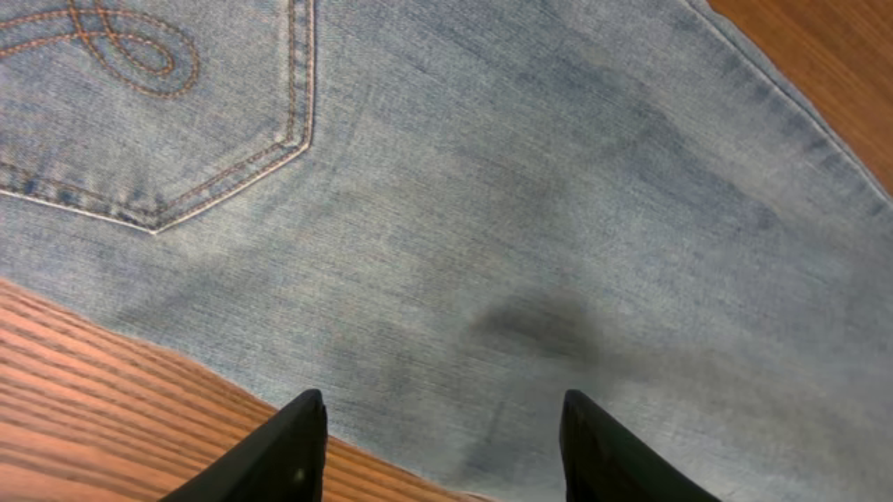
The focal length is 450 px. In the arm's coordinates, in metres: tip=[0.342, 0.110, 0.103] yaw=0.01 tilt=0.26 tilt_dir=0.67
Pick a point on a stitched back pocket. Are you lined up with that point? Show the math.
Stitched back pocket: at (156, 88)
Spot straight below the gripper: (393, 252)
Error right in the image ≈ -0.085 m
Error up in the image ≈ 0.068 m
Image right, in the arm's axes = (cos(yaw), sin(yaw)) = (cos(0.01), sin(0.01)) = (1.000, 0.010)
Image up, in the arm's axes = (-sin(yaw), cos(yaw)) = (-0.010, 1.000)
Move = error right × image right + error up × image up = -0.085 × (1.000, 0.010) + 0.068 × (-0.010, 1.000) = (-0.086, 0.067) m
Goal = tip + move = (0.342, 0.110) + (-0.086, 0.067) = (0.256, 0.177) m
Distance to move = √((-0.086)² + 0.067²) = 0.109 m
Lined up (within 0.02 m)? 0.109 ≥ 0.02, so no
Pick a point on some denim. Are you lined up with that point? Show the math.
Denim: at (572, 209)
Spot straight below the gripper: (393, 252)
Error right in the image ≈ 0.085 m
Error up in the image ≈ 0.016 m
Image right, in the arm's axes = (cos(yaw), sin(yaw)) = (cos(0.01), sin(0.01)) = (1.000, 0.010)
Image up, in the arm's axes = (-sin(yaw), cos(yaw)) = (-0.010, 1.000)
Move = error right × image right + error up × image up = 0.085 × (1.000, 0.010) + 0.016 × (-0.010, 1.000) = (0.085, 0.017) m
Goal = tip + move = (0.342, 0.110) + (0.085, 0.017) = (0.427, 0.127) m
Distance to move = √(0.085² + 0.017²) = 0.087 m
Lined up (within 0.02 m)? 0.087 ≥ 0.02, so no
